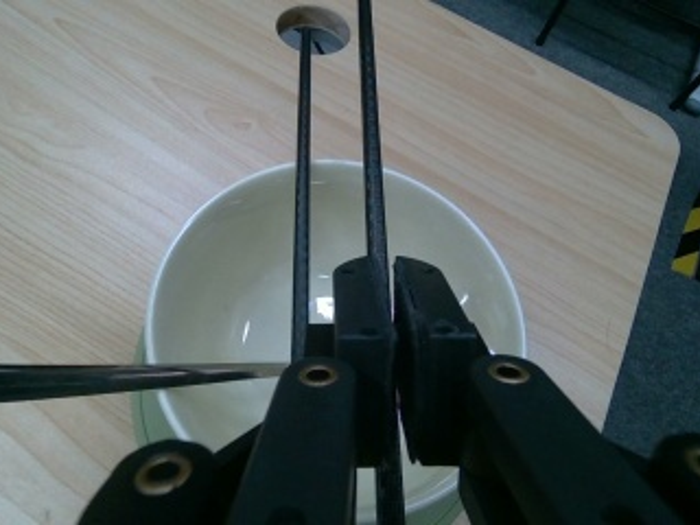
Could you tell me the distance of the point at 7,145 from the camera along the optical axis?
239 mm

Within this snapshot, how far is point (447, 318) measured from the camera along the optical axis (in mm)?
81

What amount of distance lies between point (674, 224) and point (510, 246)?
1142 millimetres

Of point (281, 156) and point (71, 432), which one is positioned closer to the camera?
point (71, 432)

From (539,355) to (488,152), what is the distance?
127mm

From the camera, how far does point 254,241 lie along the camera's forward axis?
0.183 m

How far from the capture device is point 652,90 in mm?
1382

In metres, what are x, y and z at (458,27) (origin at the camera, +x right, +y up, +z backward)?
(0.078, 0.169, -0.341)

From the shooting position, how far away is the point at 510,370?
71 mm

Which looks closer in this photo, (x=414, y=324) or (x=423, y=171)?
(x=414, y=324)

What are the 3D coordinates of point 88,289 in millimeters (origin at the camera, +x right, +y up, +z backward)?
(-118, -12, -213)

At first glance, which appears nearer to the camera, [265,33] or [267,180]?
[267,180]

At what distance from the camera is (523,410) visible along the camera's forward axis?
0.062m

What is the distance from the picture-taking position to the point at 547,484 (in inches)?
1.97

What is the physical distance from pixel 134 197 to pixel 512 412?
0.737 ft

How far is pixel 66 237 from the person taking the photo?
0.728ft

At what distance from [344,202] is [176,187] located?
105 millimetres
